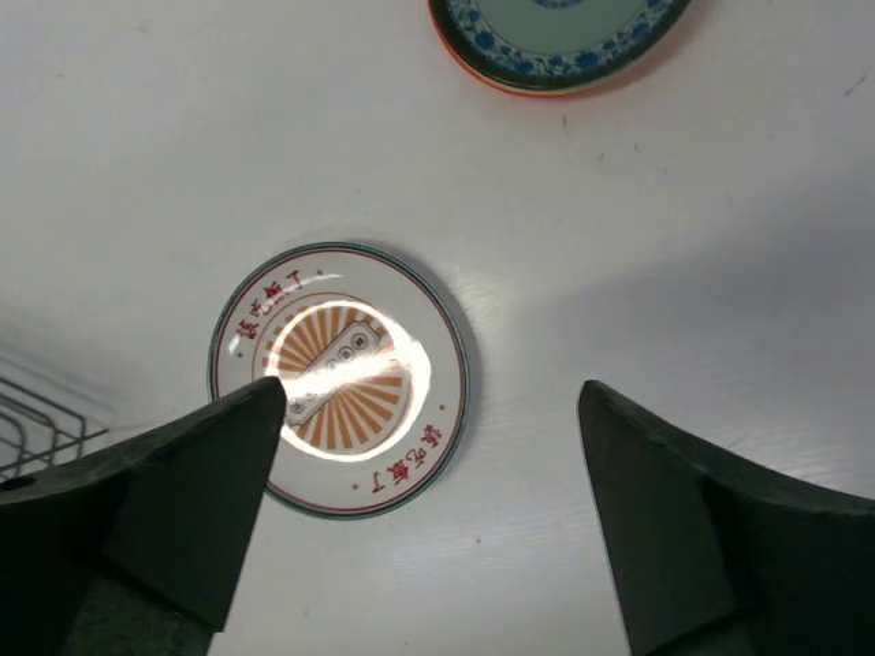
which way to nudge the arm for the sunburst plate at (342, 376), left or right left
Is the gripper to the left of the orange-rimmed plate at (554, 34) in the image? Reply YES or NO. YES
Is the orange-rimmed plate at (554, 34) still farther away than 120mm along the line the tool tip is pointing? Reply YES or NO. YES
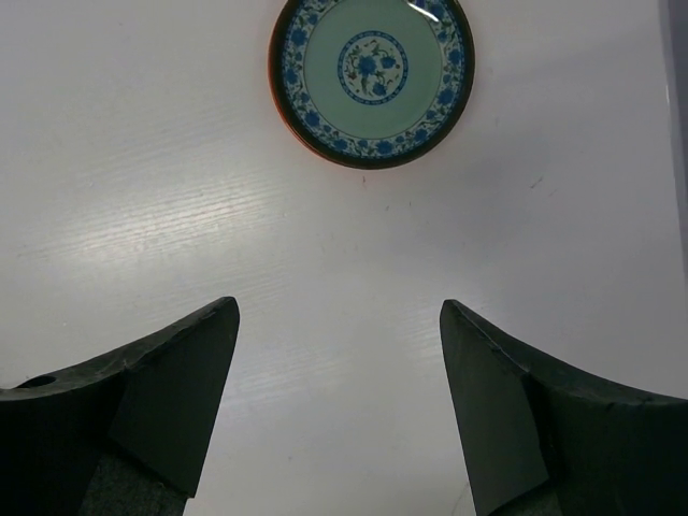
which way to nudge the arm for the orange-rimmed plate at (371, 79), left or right right
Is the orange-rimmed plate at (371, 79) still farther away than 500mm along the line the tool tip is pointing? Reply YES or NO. NO
